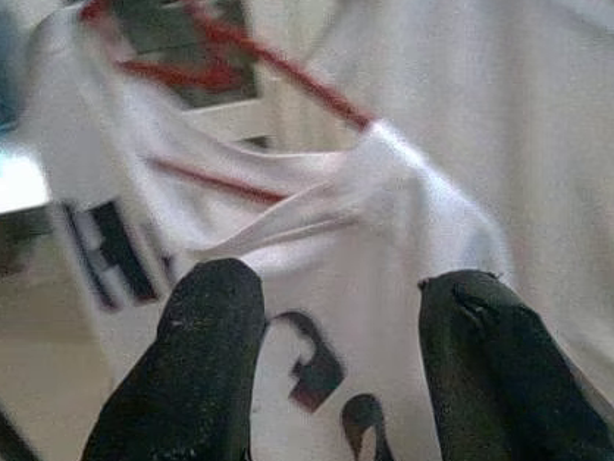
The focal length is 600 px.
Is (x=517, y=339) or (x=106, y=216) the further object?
(x=106, y=216)

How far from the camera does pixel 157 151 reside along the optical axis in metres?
0.314

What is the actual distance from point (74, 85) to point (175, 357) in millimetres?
278

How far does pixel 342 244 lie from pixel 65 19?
178mm

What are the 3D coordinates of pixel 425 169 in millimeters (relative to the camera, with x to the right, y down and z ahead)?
(48, -25, 245)

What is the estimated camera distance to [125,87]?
0.302 meters

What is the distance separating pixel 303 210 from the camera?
0.280 m

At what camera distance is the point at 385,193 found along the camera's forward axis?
0.257m

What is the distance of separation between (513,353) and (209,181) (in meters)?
0.256

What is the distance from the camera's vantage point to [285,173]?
0.957ft

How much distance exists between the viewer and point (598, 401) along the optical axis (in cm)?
6.4

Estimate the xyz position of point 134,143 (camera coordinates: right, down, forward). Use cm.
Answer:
(-9.1, -4.6, 31.3)

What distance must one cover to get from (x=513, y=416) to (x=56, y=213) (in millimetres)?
357

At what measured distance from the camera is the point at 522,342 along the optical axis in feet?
0.236

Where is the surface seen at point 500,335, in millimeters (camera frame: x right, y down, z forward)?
(24, 13, 75)

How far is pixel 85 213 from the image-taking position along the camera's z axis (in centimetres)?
36.2

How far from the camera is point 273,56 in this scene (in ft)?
0.809

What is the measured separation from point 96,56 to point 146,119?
3.9 cm

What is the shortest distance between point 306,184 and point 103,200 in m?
0.135
